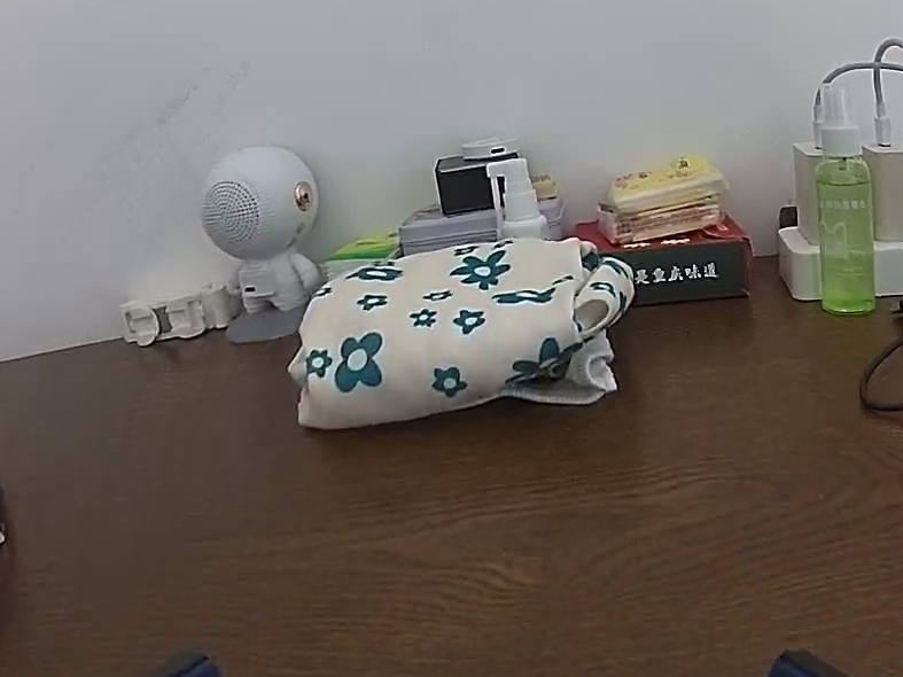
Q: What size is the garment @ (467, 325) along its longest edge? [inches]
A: At full length, the garment @ (467, 325) measures close to 5.8 in.
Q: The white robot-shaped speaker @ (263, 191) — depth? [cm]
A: The estimated depth of the white robot-shaped speaker @ (263, 191) from the camera is 54.2 cm.
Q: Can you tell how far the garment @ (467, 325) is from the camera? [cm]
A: Looking through the camera, the garment @ (467, 325) is about 36.9 cm away.
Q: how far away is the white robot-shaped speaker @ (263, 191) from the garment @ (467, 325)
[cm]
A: The distance of the garment @ (467, 325) from the white robot-shaped speaker @ (263, 191) is about 25.6 cm.
